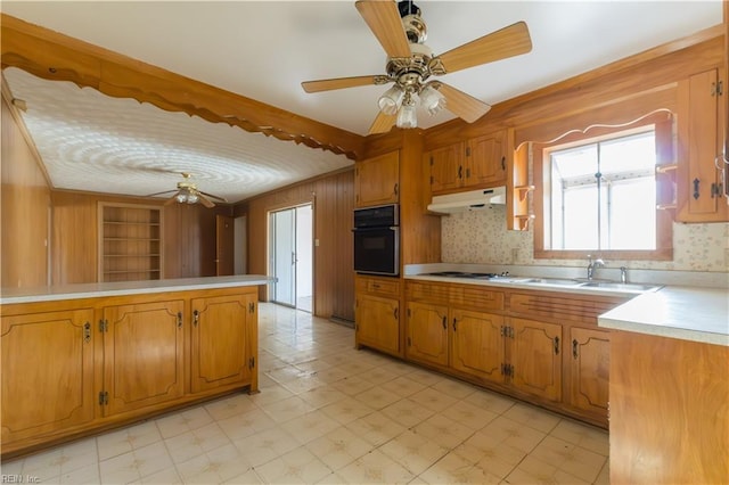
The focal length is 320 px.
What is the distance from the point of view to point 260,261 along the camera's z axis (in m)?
7.46

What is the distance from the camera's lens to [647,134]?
8.19 feet

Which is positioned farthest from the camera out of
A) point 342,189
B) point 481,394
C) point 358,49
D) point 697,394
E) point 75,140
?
point 342,189

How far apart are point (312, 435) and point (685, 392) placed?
189 centimetres

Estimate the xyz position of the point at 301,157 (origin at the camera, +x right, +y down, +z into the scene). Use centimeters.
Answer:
(-91, -122, 459)

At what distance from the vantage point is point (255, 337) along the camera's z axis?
8.90ft

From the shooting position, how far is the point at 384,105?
176 cm

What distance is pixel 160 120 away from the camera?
10.4 feet

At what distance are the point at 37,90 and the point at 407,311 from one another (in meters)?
3.72

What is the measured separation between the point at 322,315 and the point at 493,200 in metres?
3.71

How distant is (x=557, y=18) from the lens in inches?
71.3

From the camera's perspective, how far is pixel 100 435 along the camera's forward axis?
6.77ft

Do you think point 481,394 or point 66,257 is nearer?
point 481,394

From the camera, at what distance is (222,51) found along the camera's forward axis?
2102 millimetres

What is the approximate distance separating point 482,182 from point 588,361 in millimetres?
1669

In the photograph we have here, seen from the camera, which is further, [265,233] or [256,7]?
[265,233]

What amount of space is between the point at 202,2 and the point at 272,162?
310 centimetres

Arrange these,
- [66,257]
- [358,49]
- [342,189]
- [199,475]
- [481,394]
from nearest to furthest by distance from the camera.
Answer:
[199,475] < [358,49] < [481,394] < [342,189] < [66,257]

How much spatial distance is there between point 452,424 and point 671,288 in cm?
169

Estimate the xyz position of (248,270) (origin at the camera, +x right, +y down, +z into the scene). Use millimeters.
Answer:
(-2938, 709, 8117)

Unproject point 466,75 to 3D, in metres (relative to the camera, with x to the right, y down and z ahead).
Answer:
(0.77, -1.26, 2.41)

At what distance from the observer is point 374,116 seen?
3.17 m

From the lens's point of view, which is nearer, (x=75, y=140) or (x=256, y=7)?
(x=256, y=7)
